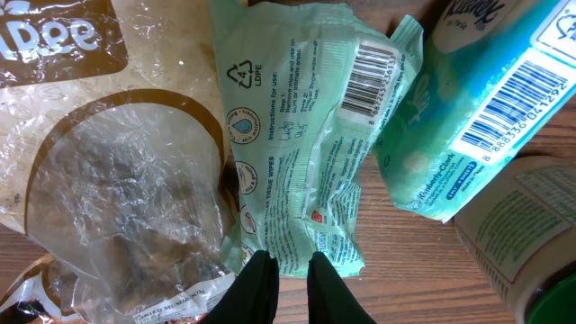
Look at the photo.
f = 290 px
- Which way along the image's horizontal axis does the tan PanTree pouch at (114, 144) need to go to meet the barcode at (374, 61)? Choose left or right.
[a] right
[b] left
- [a] right
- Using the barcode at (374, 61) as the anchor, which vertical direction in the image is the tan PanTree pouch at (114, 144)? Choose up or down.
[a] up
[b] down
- [b] down
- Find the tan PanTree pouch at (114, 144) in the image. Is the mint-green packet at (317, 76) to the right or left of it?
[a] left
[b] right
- [b] right
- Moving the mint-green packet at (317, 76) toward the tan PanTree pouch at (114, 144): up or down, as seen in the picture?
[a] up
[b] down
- [b] down
